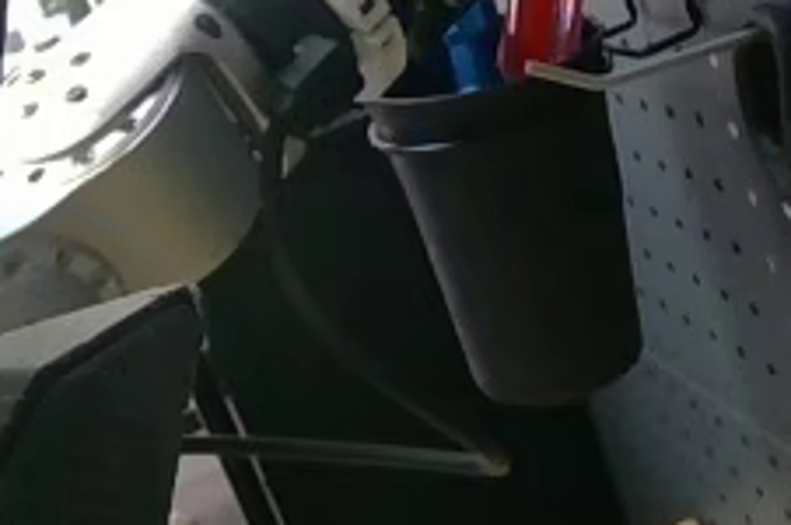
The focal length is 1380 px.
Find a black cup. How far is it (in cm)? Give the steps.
Location: (509, 169)
Opposite edges: (432, 257), (626, 230)
Apparent size = √((626 − 432)² + (257 − 230)²) = 196 px
Real size ≈ 6.1 cm
Distance = focal length × real size / apparent size = 1380 × 6.1 / 196 = 42.9 cm
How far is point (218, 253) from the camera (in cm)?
31.8
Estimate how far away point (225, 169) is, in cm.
31.5
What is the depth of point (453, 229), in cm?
42.0
